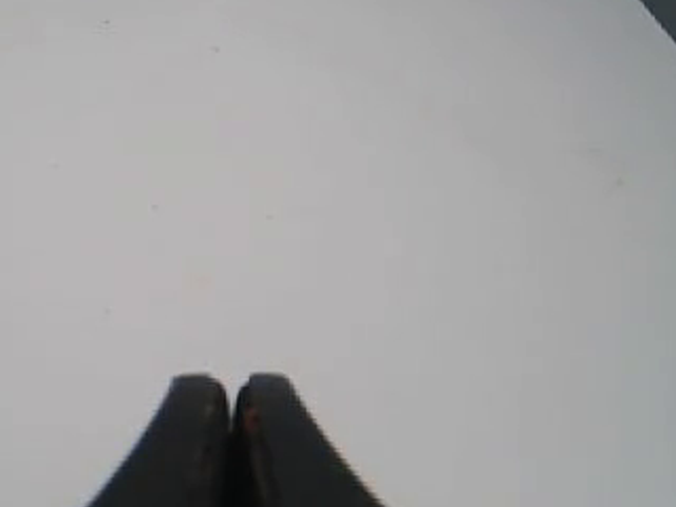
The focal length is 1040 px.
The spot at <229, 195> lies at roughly 47.9cm from the camera.
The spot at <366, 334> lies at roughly 40.7cm from the camera.
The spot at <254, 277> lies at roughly 43.1cm from the camera.
